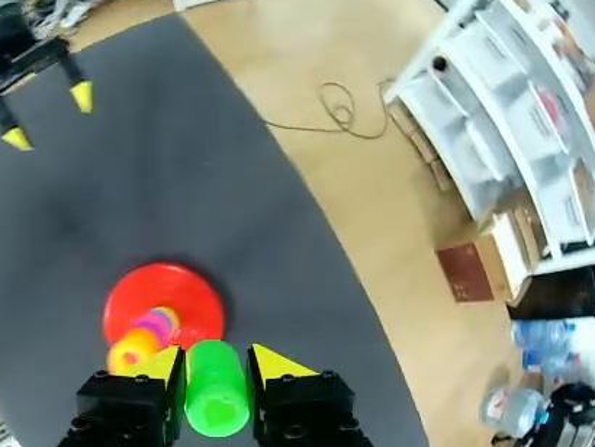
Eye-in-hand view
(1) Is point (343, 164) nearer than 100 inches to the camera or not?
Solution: Yes
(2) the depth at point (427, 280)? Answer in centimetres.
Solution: Roughly 141.4 centimetres.
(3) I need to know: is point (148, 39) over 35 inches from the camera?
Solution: No
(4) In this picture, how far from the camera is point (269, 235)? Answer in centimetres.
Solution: The depth is 46.3 centimetres.
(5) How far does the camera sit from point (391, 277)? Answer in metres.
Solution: Its depth is about 1.362 metres.
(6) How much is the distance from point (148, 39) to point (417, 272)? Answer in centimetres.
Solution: 140.2 centimetres or so.
